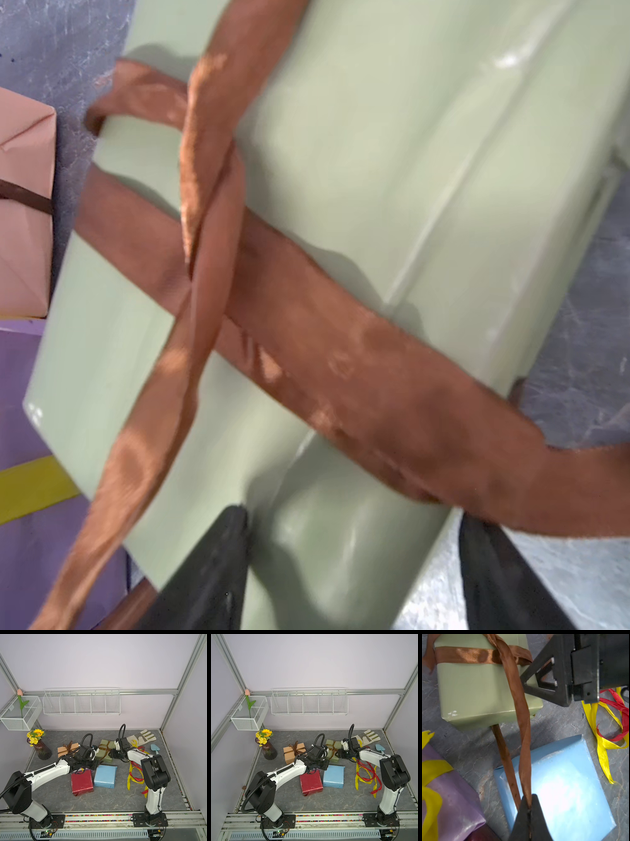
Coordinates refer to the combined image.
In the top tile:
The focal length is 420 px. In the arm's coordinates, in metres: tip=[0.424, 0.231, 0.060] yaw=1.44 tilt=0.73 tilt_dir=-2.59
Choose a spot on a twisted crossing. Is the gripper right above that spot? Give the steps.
Twisted crossing: pixel (210, 187)
Spot straight below the gripper: (353, 534)
Offset right in the image ≈ -0.018 m
Offset up in the image ≈ 0.069 m
Image right, in the arm's axes = (cos(yaw), sin(yaw)) = (cos(1.44), sin(1.44)) = (0.130, 0.991)
Image up, in the arm's axes = (-sin(yaw), cos(yaw)) = (-0.991, 0.130)
Move = offset right · image right + offset up · image up = -0.018 · (0.130, 0.991) + 0.069 · (-0.991, 0.130) = (-0.071, -0.009) m
Goal = tip + move = (0.424, 0.231) + (-0.071, -0.009) = (0.353, 0.222) m
Distance to move = √((-0.071)² + (-0.009)²) = 0.072 m
Lined up (within 0.02 m)? 0.072 ≥ 0.02, so no
